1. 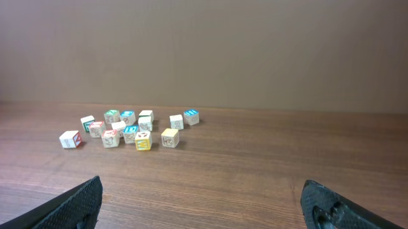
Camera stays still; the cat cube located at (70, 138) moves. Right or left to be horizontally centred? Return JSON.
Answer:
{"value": "right"}
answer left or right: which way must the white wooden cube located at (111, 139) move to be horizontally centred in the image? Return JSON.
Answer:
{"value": "right"}
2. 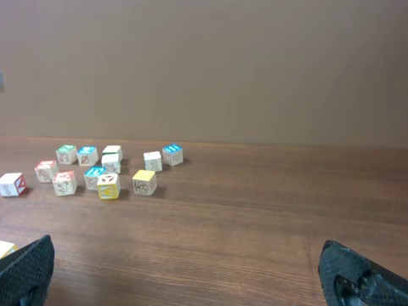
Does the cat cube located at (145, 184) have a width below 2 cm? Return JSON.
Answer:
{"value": false}
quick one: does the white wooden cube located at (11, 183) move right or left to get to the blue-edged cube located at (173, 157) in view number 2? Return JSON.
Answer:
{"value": "right"}
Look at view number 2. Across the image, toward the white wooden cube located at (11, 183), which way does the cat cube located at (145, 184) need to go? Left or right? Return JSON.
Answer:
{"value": "left"}
